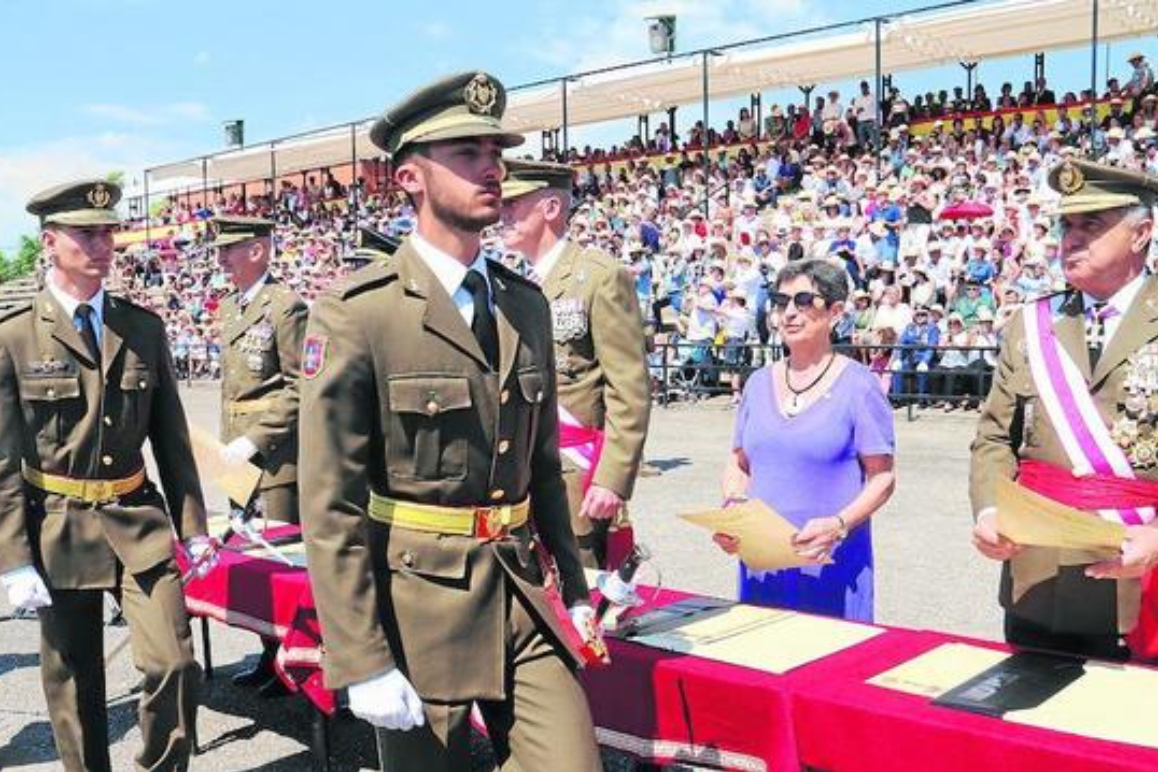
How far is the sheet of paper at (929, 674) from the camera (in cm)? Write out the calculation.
Edge pixels: (867, 682), (1009, 653)
Real size ≈ 37.0 cm
Apparent size = sqrt((1009 - 867)^2 + (682 - 653)^2) = 145 px
Focal length ≈ 1180 px
Distance from the camera = focal length * real size / apparent size = 1180 * 37.0 / 145 = 301.1 cm
